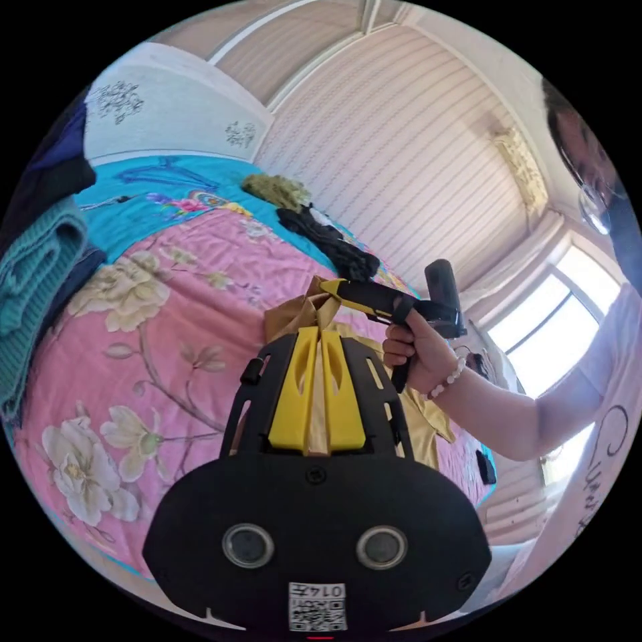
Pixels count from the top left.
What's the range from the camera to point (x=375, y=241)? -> Around 164.5 cm
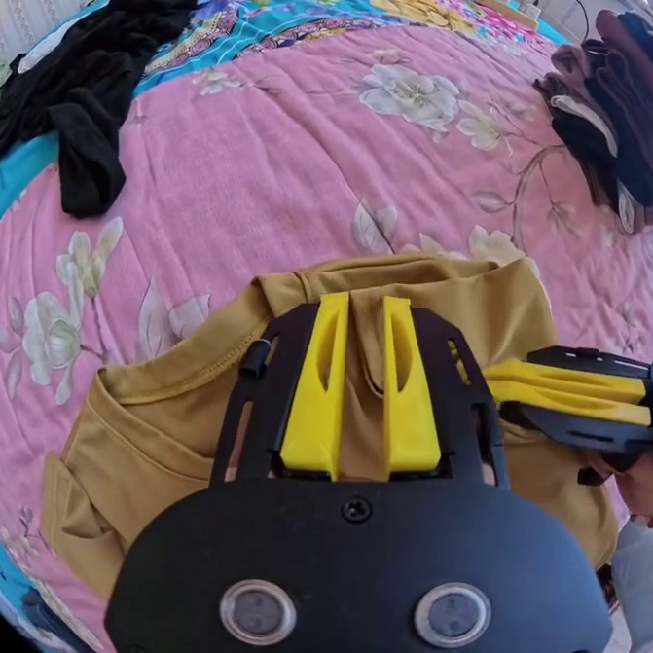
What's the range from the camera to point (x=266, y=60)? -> Around 21.7 cm
